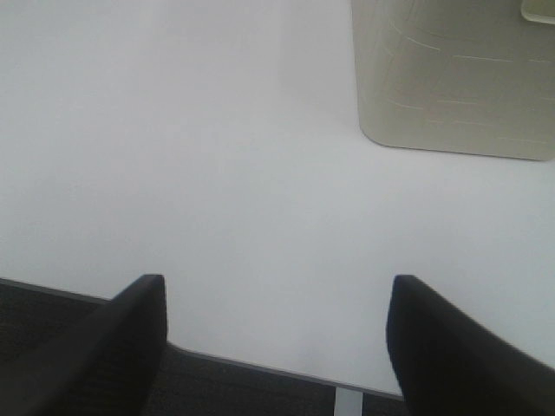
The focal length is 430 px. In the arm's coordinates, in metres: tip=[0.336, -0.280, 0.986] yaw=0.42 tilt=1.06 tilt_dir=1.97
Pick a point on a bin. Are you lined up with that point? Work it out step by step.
Bin: at (452, 87)
Going straight down, the gripper lands: below the image
Error right in the image ≈ 0.130 m
Error up in the image ≈ 0.199 m
Image right, in the arm's axes = (cos(yaw), sin(yaw)) = (cos(0.42), sin(0.42)) = (0.913, 0.408)
Image up, in the arm's axes = (-sin(yaw), cos(yaw)) = (-0.408, 0.913)
Move = error right * image right + error up * image up = 0.130 * (0.913, 0.408) + 0.199 * (-0.408, 0.913) = (0.037, 0.235) m
New position = tip + move = (0.336, -0.280) + (0.037, 0.235) = (0.373, -0.045) m
Length of the move = sqrt(0.037^2 + 0.235^2) = 0.238 m
Lined up (within 0.02 m)? 0.238 >= 0.02, so no
